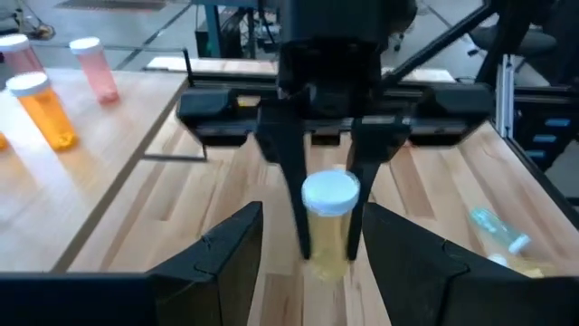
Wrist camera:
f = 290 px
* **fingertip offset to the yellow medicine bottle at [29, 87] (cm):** left by 21.4, up by 3.6, forward by 13.5
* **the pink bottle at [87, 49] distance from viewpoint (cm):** 28.4
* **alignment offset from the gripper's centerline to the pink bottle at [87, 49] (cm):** left by 21.1, up by 6.5
